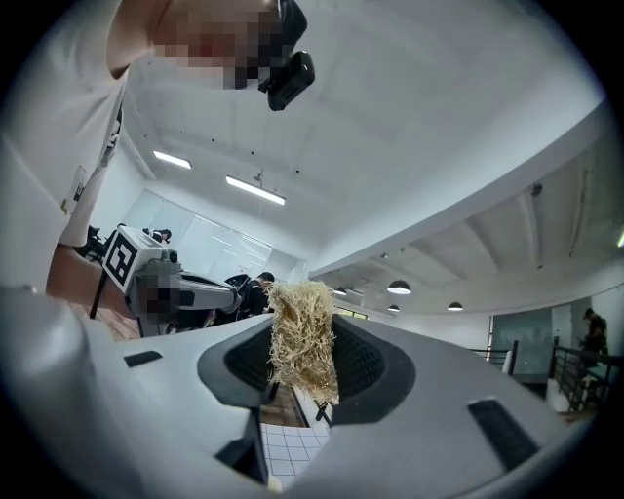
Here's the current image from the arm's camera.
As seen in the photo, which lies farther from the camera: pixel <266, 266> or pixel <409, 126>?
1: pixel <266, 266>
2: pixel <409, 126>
1
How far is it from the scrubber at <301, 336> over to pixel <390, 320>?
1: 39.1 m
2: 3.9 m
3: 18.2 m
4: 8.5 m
4
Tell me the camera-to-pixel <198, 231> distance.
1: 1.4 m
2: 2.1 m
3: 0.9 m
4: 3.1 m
4
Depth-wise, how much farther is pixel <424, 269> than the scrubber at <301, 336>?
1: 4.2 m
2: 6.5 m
1
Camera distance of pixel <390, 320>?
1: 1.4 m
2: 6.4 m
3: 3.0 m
2
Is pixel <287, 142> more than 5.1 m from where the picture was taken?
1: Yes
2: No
2
